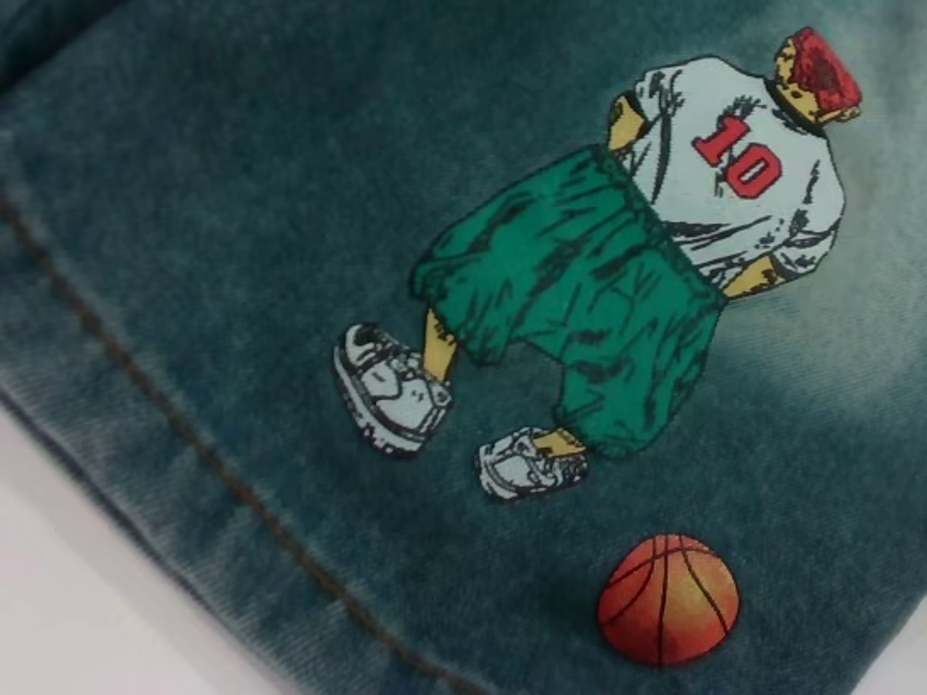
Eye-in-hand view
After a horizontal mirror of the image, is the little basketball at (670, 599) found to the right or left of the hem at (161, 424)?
Left
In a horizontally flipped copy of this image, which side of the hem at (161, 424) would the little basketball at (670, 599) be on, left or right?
Left
